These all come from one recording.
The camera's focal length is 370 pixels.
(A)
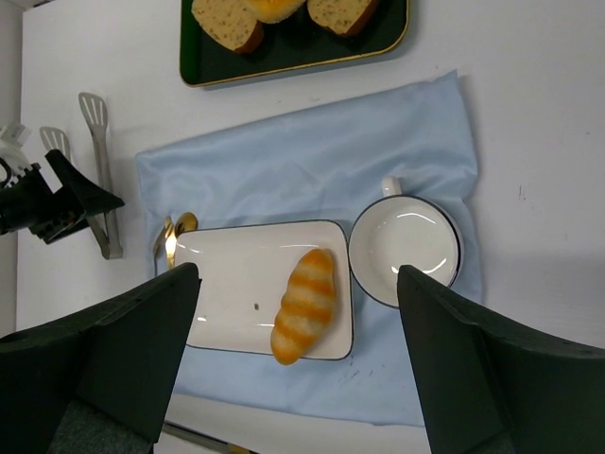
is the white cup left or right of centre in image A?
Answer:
right
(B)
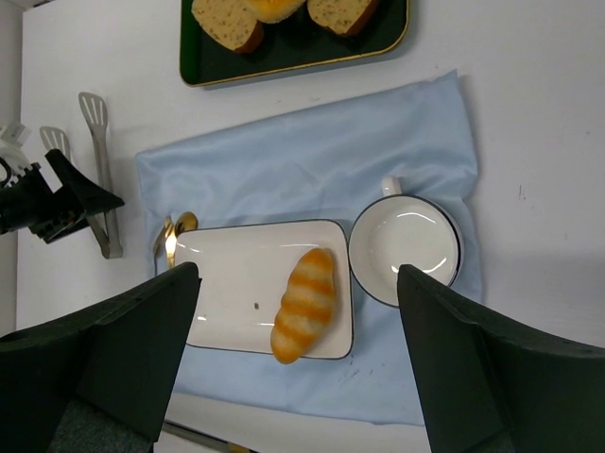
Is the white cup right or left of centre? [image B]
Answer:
right
